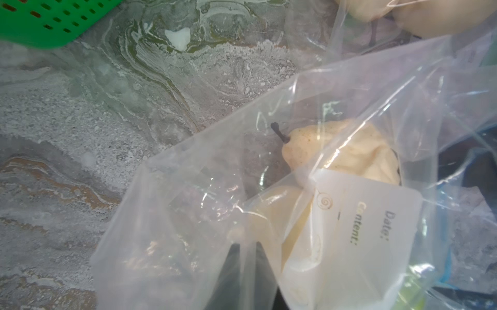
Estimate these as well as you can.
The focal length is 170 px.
How far is the bag seen at [187, 220] beyond where the jaws currently end, along the gripper axis in mm? -> 55
From the jaws, how far left or right is the bag seen at [187, 220] in mm? -> left: 55
